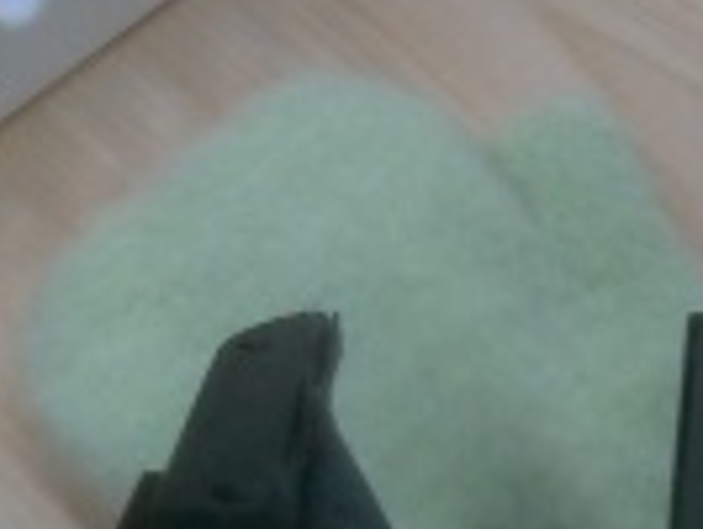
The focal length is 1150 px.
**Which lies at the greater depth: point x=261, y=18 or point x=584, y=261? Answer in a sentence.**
Point x=261, y=18 is further away.

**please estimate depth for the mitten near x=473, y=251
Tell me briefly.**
About 0.160 meters.

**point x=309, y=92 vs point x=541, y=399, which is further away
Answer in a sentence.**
I think point x=309, y=92.

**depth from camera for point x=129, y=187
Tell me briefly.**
Roughly 0.180 meters from the viewpoint.

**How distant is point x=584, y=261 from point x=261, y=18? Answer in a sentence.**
I'd say 0.070 meters.

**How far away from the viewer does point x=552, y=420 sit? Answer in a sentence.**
It's roughly 0.144 meters from the lens.

